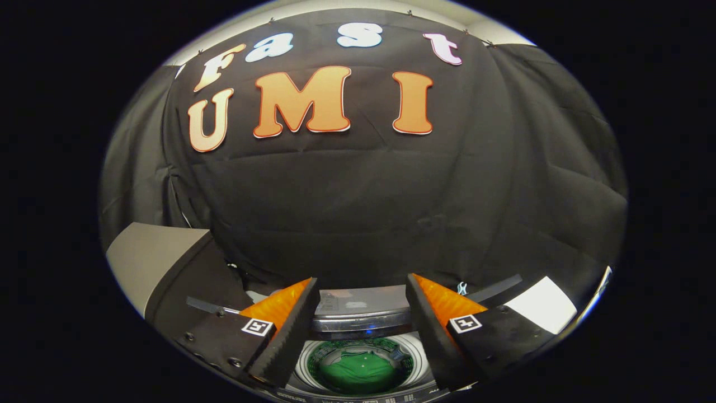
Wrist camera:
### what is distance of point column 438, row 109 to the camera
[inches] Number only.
23.1

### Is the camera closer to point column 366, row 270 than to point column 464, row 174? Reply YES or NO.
NO.

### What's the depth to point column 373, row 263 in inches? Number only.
34.4

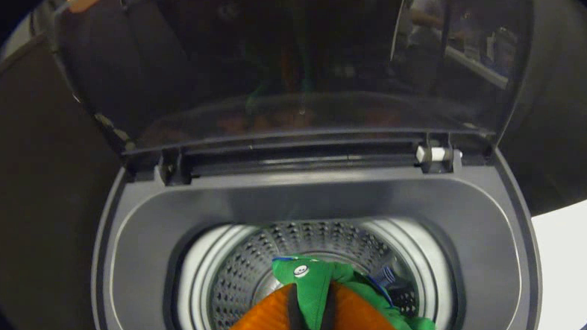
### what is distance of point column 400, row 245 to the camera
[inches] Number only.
8.3

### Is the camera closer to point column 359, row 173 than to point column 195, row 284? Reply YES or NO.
YES.

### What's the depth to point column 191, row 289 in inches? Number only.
8.2

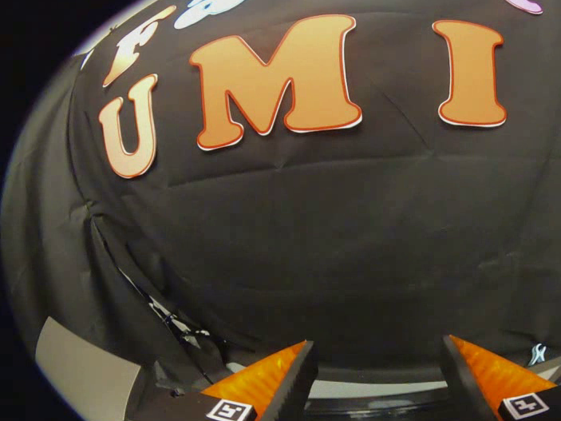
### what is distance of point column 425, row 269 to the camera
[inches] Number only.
22.5

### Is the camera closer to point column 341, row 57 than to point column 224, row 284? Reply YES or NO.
YES.

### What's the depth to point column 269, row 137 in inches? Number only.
22.3

